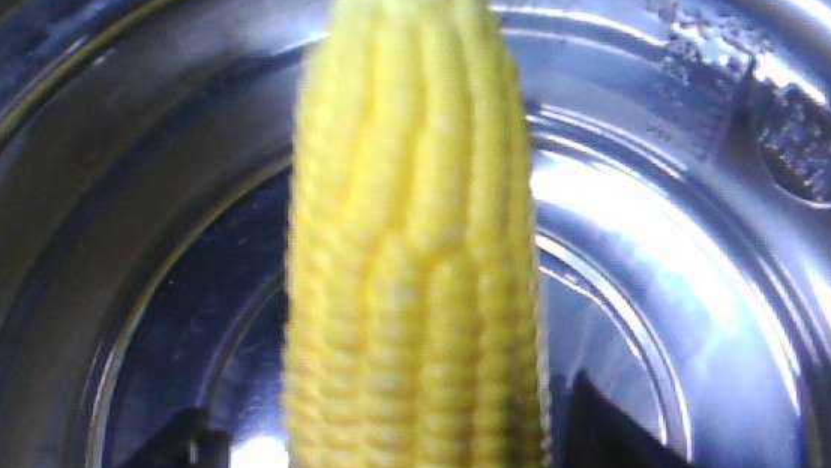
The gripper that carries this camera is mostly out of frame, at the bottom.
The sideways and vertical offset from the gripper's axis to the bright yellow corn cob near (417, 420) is 0.3 centimeters right and 1.3 centimeters up.
